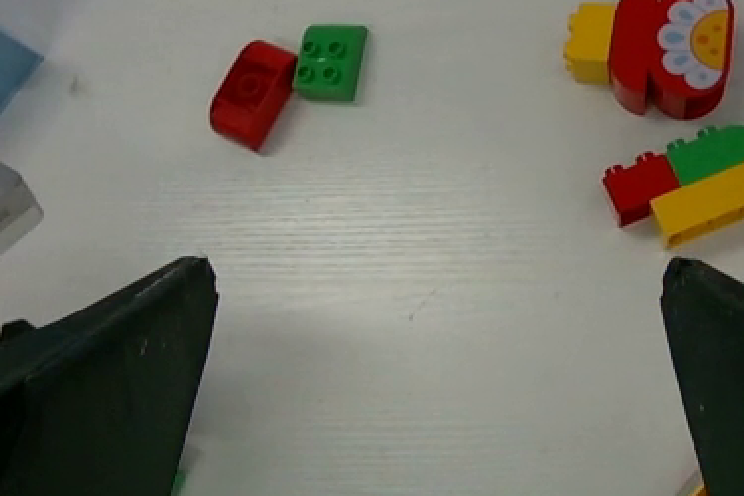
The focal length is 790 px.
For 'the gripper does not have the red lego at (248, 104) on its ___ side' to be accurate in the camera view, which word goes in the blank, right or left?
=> right
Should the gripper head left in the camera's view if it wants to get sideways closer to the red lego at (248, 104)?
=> yes
